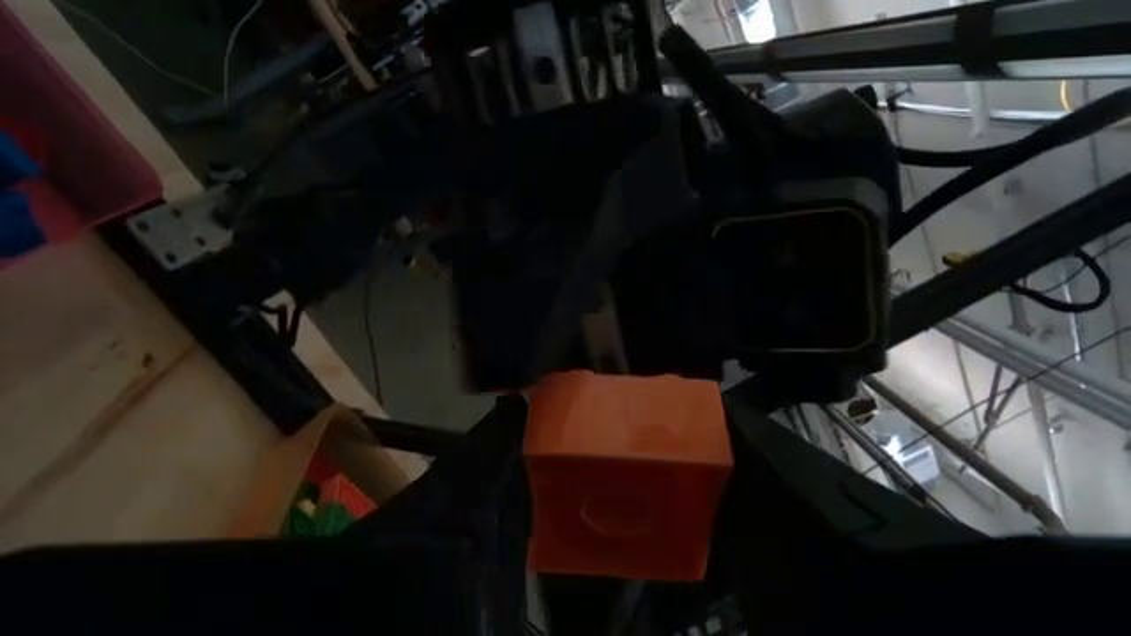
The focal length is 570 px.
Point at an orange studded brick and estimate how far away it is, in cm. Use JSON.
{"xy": [628, 477], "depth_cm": 8.8}
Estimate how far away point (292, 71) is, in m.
2.571
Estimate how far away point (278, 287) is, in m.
0.508
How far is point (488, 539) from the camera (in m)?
0.064
